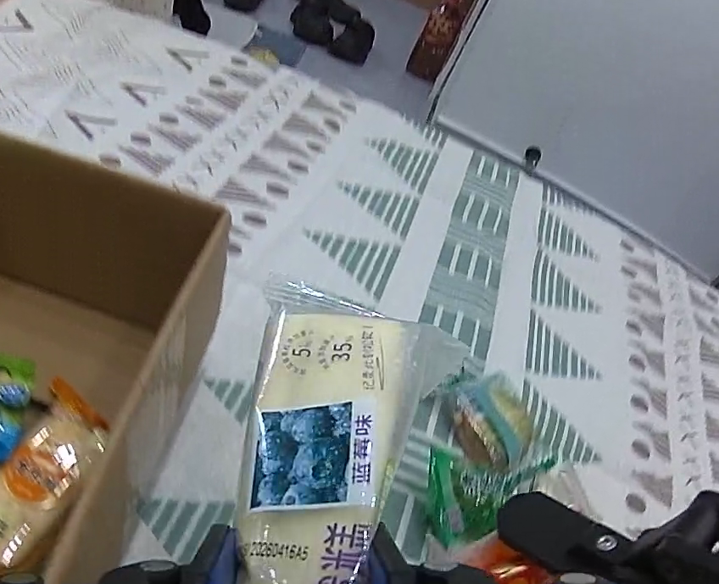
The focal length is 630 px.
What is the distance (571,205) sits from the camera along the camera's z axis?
639mm

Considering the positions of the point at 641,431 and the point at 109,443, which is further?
the point at 641,431

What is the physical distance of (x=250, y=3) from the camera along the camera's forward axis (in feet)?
6.161

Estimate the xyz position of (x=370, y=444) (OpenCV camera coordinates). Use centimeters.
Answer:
(0.3, 3.4, 13.9)

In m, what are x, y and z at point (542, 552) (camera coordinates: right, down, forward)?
(0.047, 0.063, 0.144)

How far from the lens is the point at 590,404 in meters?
0.434

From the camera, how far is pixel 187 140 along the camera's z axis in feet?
1.646

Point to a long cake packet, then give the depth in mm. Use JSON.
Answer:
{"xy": [319, 475], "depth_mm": 135}

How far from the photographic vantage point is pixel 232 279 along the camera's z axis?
0.390 metres

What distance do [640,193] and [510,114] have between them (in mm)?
402

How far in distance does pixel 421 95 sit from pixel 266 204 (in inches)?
58.09

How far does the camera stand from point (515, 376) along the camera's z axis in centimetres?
42.2

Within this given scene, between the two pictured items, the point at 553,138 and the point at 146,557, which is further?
the point at 553,138

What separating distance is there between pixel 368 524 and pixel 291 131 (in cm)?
47.4

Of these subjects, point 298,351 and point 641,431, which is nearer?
point 298,351

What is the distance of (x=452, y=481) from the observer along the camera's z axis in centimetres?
30.8

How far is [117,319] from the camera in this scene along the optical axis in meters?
0.322

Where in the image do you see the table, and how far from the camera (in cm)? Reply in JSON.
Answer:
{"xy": [390, 219], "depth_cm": 50.8}

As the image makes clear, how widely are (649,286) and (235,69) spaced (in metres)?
0.465
